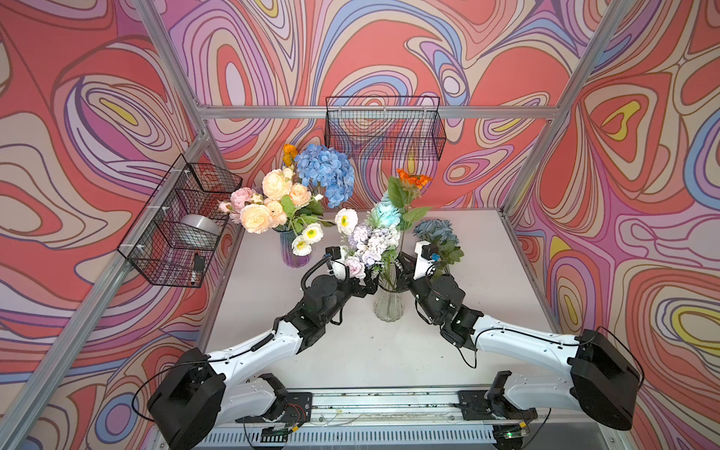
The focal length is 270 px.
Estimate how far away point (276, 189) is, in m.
0.698
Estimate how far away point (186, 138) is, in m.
0.886
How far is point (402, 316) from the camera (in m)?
0.906
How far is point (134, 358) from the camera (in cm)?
66.5
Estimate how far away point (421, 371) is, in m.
0.816
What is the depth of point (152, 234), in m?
0.682
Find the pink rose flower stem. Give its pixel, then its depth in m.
(238, 197), 0.707 m
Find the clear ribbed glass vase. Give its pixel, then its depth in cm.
(389, 305), 86.6 cm
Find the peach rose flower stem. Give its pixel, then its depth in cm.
(300, 195), 73.9 cm
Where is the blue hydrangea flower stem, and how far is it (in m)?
(328, 168), 0.718 m
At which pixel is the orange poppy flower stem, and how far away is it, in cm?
(289, 151), 81.2 cm
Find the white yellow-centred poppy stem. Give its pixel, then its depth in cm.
(346, 219), 62.0 cm
